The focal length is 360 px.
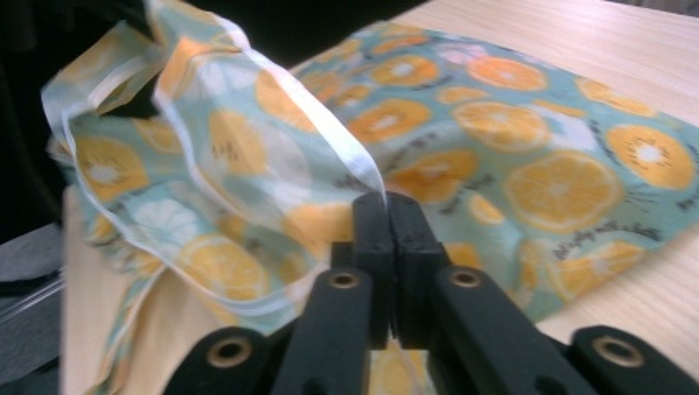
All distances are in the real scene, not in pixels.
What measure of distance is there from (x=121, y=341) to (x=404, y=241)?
9.28 inches

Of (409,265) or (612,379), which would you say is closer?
(612,379)

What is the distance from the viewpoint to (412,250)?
0.079 m

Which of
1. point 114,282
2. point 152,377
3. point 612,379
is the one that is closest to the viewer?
point 612,379

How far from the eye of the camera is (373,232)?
0.086m

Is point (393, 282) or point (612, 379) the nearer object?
point (612, 379)

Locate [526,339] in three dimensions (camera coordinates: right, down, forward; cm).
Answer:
(2.7, 2.2, 5.4)

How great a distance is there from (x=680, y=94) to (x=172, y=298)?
1.339 ft

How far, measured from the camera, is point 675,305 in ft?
0.595

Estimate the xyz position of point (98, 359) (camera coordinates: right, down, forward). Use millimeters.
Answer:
(-164, 107, 233)

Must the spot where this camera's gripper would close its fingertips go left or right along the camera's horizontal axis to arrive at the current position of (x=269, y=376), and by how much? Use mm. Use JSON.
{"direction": "left", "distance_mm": 21}

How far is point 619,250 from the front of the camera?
186 mm

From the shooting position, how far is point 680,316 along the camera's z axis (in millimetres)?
177

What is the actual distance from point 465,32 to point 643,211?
294 millimetres

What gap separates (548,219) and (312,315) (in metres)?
0.172

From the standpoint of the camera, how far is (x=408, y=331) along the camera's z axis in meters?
0.080

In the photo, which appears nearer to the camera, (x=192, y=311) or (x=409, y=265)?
(x=409, y=265)

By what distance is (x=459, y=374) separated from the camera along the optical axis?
6.1 centimetres

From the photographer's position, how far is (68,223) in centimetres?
33.5

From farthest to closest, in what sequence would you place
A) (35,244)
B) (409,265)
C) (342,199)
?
1. (35,244)
2. (342,199)
3. (409,265)

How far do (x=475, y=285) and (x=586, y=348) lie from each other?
0.019 meters

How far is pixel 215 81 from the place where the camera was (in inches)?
6.12

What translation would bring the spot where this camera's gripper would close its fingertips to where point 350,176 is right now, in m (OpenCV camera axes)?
(-0.008, -0.013, 0.007)

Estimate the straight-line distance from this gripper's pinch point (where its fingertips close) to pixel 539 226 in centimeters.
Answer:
12.2

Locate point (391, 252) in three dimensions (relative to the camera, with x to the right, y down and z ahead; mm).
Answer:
(9, 12, 79)

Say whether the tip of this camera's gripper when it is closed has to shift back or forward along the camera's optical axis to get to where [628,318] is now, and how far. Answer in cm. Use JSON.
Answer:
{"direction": "forward", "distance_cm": 7.0}

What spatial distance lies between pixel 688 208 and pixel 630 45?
217 millimetres
